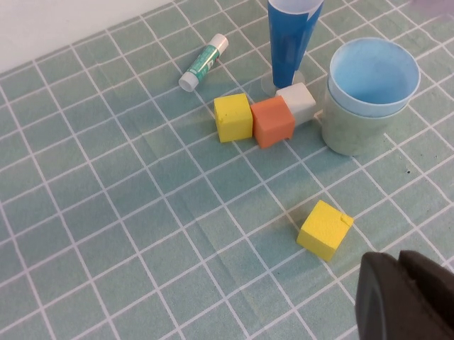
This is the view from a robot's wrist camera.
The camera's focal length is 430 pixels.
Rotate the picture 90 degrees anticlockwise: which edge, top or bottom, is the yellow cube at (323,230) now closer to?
top
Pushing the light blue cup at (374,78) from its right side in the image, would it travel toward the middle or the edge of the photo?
the middle
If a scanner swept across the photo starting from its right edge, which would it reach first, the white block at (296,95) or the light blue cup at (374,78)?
the light blue cup
